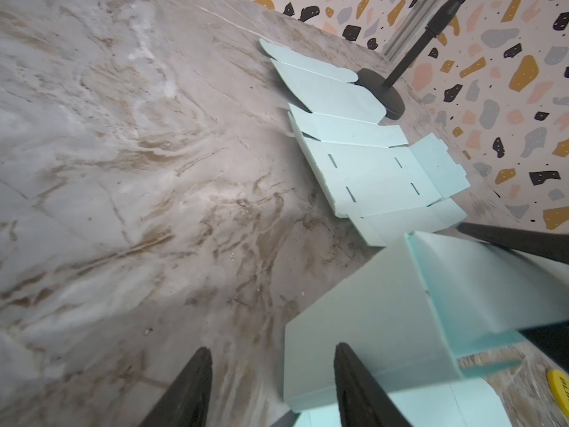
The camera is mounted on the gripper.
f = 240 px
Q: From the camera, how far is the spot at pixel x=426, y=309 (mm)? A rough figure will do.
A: approx. 78 millimetres
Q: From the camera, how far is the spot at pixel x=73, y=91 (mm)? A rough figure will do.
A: approx. 167 millimetres
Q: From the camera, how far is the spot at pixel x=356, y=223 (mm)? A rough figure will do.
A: approx. 228 millimetres
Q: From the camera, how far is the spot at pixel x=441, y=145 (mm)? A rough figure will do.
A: approx. 381 millimetres
